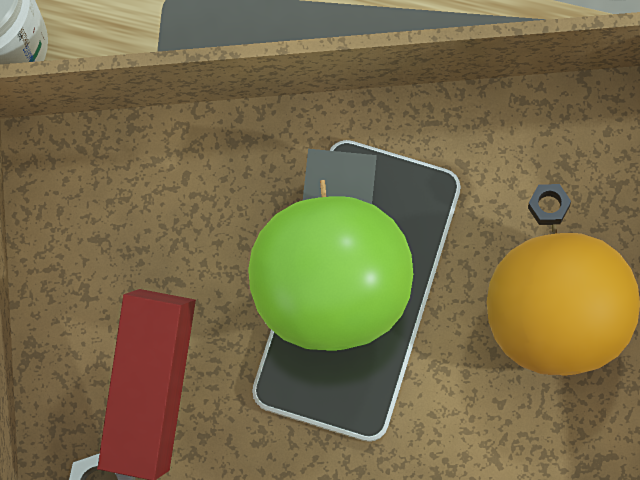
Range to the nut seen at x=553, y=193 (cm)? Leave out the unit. 106
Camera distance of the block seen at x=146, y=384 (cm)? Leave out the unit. 103
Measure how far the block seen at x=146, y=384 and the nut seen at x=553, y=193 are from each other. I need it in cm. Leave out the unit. 24
